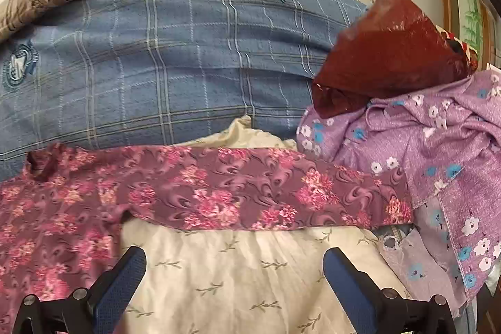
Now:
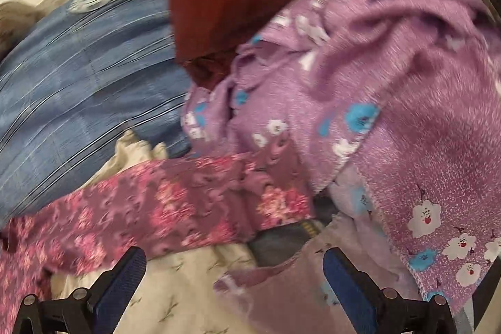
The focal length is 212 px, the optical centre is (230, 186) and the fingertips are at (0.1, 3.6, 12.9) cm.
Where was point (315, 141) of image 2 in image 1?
[421, 178]
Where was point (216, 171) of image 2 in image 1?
[351, 177]
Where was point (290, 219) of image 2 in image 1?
[399, 221]
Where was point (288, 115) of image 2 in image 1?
[405, 158]
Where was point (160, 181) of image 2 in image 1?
[308, 169]
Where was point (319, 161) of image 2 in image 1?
[420, 190]
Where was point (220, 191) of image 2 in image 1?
[367, 190]
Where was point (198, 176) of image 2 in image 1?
[346, 175]
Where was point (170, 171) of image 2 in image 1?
[318, 164]
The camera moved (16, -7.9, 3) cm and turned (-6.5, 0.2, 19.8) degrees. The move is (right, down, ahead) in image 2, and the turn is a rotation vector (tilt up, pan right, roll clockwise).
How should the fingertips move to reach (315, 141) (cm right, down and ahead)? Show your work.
Same point in image 1: (421, 178)
Lens distortion: too large to triangulate
Estimated depth ≈ 14.6 cm
Right of the camera ≈ 6.3 cm
Down from the camera ≈ -3.3 cm
From the fingertips = (right, down, depth) − fingertips = (6.3, -3.3, 14.6) − (0.1, 3.6, 12.9) = (6.2, -6.9, 1.7) cm
Would closing now pinch that exact spot? no
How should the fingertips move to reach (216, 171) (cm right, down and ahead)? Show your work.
Same point in image 1: (351, 177)
Lens distortion: too large to triangulate
Estimated depth ≈ 20.9 cm
Right of the camera = (x − centre x) × depth / focal length = (216 − 230) × 20.9 / 212 = -1.4 cm
Down from the camera = (y − centre y) × depth / focal length = (171 − 186) × 20.9 / 212 = -1.5 cm
From the fingertips = (right, down, depth) − fingertips = (-1.4, -1.5, 20.9) − (0.1, 3.6, 12.9) = (-1.5, -5.1, 8.0) cm
Would closing now pinch that exact spot? no
